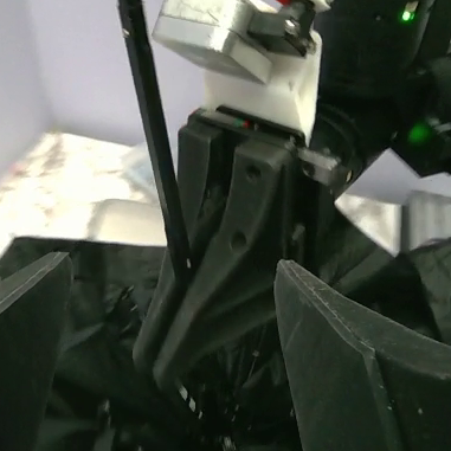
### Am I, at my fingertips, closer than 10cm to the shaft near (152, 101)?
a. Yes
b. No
a.

